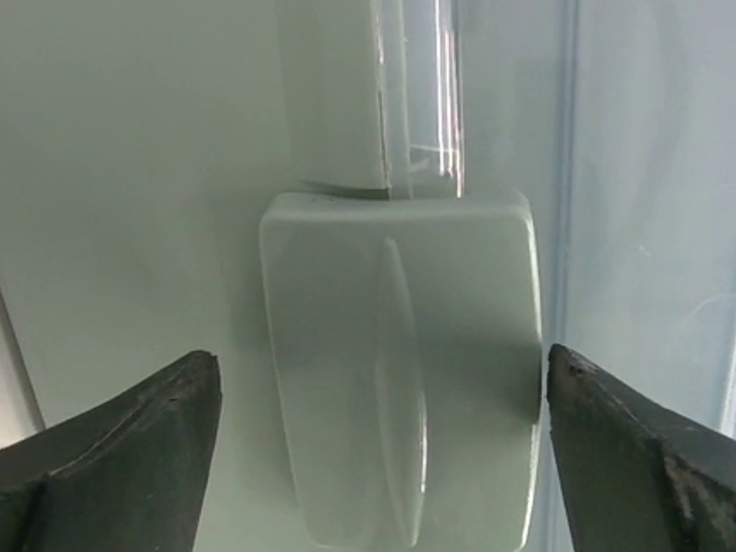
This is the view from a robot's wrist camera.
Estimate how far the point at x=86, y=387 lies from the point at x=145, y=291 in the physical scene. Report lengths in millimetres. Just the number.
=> 36
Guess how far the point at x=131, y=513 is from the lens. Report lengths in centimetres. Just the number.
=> 9.8
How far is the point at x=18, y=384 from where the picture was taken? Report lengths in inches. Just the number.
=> 7.1
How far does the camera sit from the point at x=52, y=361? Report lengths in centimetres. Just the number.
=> 17.3
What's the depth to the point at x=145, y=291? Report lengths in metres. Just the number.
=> 0.159
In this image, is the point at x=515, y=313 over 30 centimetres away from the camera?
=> no
